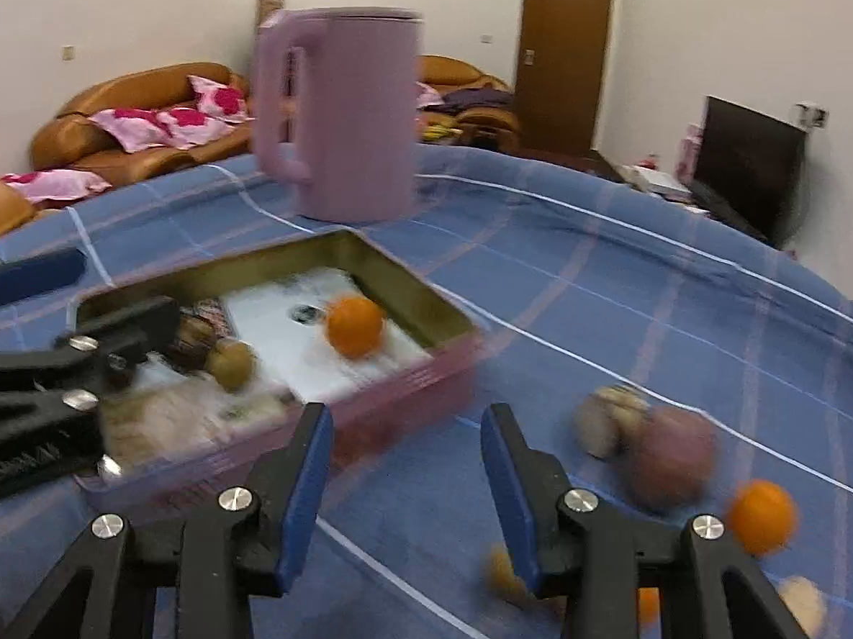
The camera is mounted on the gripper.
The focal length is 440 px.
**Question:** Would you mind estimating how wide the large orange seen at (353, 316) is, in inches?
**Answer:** 1.3

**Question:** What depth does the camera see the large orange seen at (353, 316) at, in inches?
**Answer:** 9.8

